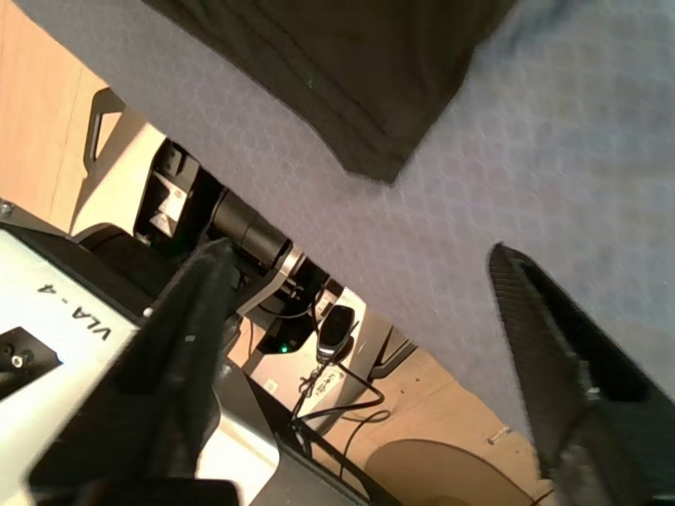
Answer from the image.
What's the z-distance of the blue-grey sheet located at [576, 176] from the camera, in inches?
5.3
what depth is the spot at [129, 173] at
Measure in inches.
26.8
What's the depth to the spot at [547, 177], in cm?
13.7
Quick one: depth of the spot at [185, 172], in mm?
684
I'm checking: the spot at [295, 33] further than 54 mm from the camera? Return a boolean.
true
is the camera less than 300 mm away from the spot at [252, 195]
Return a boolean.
true
